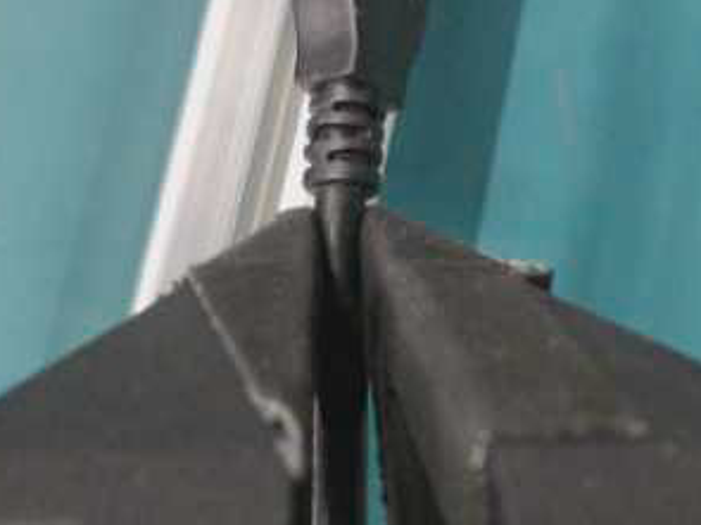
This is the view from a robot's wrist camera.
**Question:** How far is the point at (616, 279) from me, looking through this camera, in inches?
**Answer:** Around 9.7 in.

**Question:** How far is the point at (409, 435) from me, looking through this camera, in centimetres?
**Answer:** That's 11.6 cm.

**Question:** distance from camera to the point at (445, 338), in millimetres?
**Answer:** Estimated at 113 mm.

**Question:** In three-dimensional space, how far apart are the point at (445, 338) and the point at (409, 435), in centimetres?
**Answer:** Best guess: 0.8 cm.

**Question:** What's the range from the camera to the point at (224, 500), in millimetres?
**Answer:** Looks like 83 mm.

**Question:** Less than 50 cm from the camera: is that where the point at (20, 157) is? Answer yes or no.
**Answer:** yes

